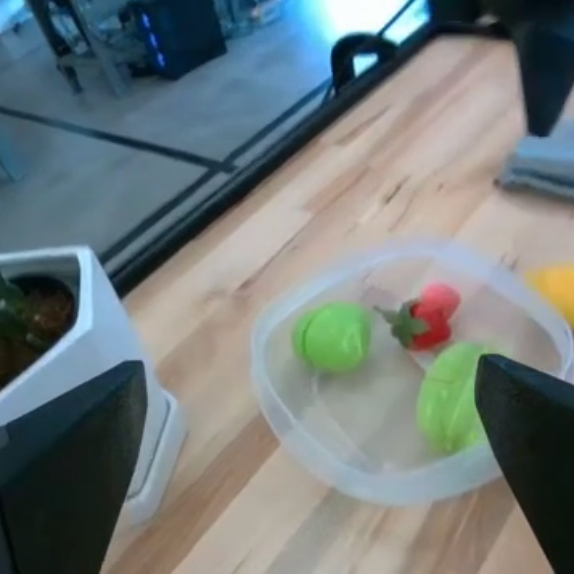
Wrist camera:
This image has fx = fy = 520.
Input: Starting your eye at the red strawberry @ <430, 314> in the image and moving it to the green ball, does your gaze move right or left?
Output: Left.
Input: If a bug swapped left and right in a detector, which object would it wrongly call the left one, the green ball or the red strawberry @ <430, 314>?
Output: The red strawberry.
